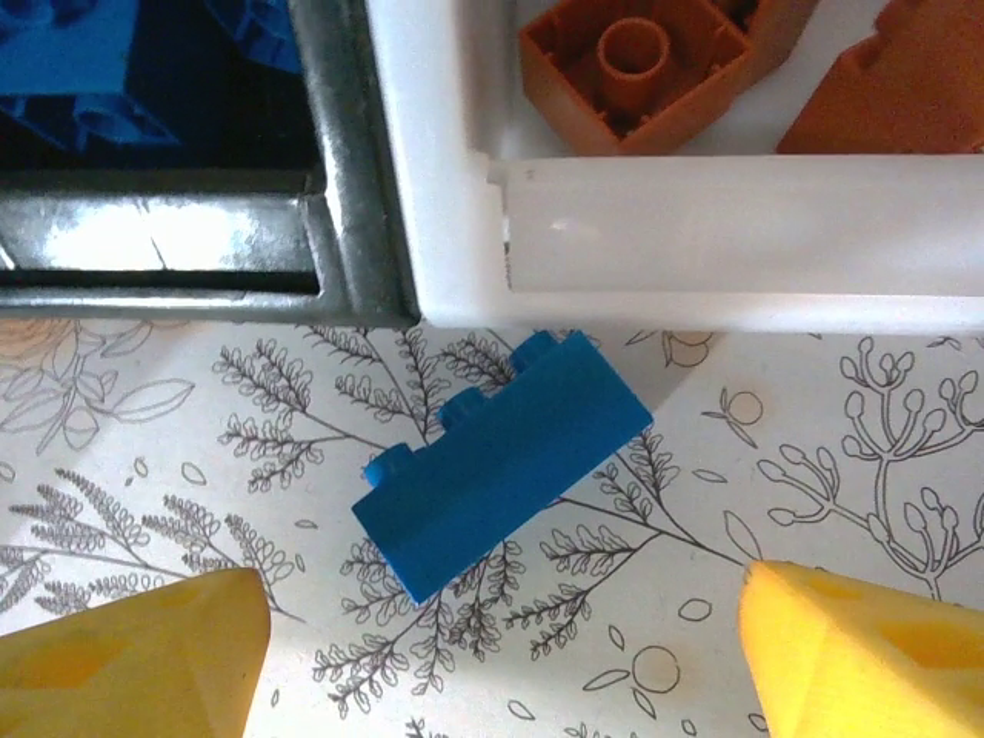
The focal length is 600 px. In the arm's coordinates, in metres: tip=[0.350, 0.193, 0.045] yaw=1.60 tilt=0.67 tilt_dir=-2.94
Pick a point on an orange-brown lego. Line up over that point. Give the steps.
Orange-brown lego: pixel (626, 76)
Where the gripper would land: (522, 574)
Gap right in the picture ≈ 0.024 m
Gap up in the picture ≈ 0.089 m
Picture right, in the arm's axes = (cos(yaw), sin(yaw)) = (cos(1.60), sin(1.60)) = (-0.029, 1.000)
Picture up, in the arm's axes = (-sin(yaw), cos(yaw)) = (-1.000, -0.029)
Move = gap right · picture right + gap up · picture up = 0.024 · (-0.029, 1.000) + 0.089 · (-1.000, -0.029) = (-0.090, 0.021) m
Target = tip + move = (0.350, 0.193) + (-0.090, 0.021) = (0.260, 0.214) m
Distance to move = √((-0.090)² + 0.021²) = 0.092 m
Lined up before moving (within 0.02 m)? 0.092 ≥ 0.02, so no
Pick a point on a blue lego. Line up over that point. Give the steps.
Blue lego: pixel (446, 500)
Where the gripper would land: (522, 574)
Gap right in the picture ≈ -0.010 m
Gap up in the picture ≈ 0.015 m
Picture right, in the arm's axes = (cos(yaw), sin(yaw)) = (cos(1.60), sin(1.60)) = (-0.029, 1.000)
Picture up, in the arm's axes = (-sin(yaw), cos(yaw)) = (-1.000, -0.029)
Move = gap right · picture right + gap up · picture up = -0.010 · (-0.029, 1.000) + 0.015 · (-1.000, -0.029) = (-0.015, -0.010) m
Target = tip + move = (0.350, 0.193) + (-0.015, -0.010) = (0.335, 0.183) m
Distance to move = √((-0.015)² + (-0.010)²) = 0.018 m
Lined up before moving (within 0.02 m)? 0.018 < 0.02, so yes
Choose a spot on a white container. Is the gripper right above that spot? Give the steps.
White container: pixel (718, 237)
Where the gripper would land: (522, 574)
Gap right in the picture ≈ 0.032 m
Gap up in the picture ≈ 0.050 m
Picture right, in the arm's axes = (cos(yaw), sin(yaw)) = (cos(1.60), sin(1.60)) = (-0.029, 1.000)
Picture up, in the arm's axes = (-sin(yaw), cos(yaw)) = (-1.000, -0.029)
Move = gap right · picture right + gap up · picture up = 0.032 · (-0.029, 1.000) + 0.050 · (-1.000, -0.029) = (-0.051, 0.031) m
Target = tip + move = (0.350, 0.193) + (-0.051, 0.031) = (0.299, 0.224) m
Distance to move = √((-0.051)² + 0.031²) = 0.060 m
Lined up (within 0.02 m)? 0.060 ≥ 0.02, so no
